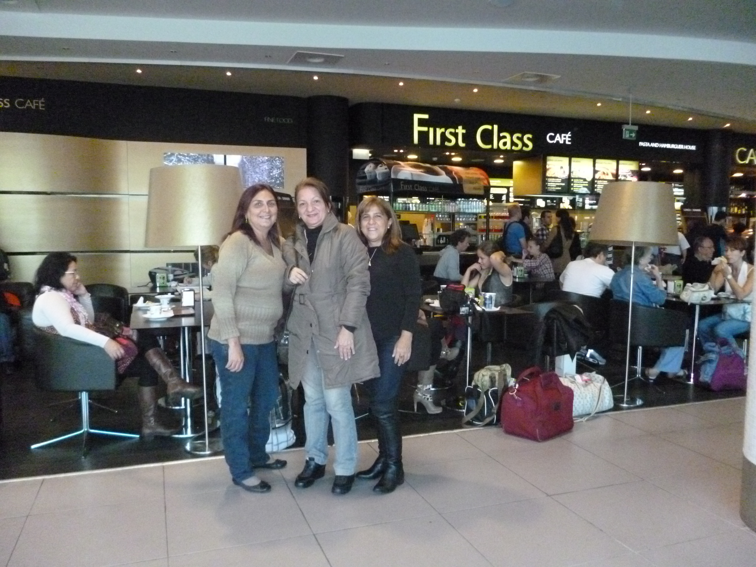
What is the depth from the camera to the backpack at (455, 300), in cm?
442.0
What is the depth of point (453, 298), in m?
4.345
